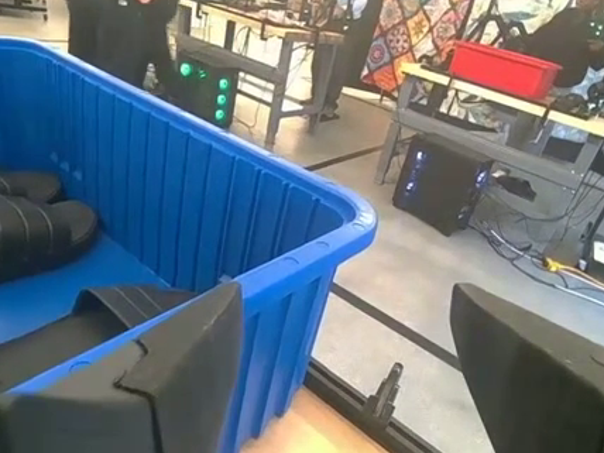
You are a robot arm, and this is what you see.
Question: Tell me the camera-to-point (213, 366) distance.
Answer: 3 inches

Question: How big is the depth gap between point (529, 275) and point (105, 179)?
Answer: 82 inches

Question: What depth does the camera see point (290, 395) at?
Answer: 15 inches

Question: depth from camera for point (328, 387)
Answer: 17 inches

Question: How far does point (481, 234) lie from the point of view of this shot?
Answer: 118 inches

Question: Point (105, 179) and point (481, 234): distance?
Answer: 111 inches

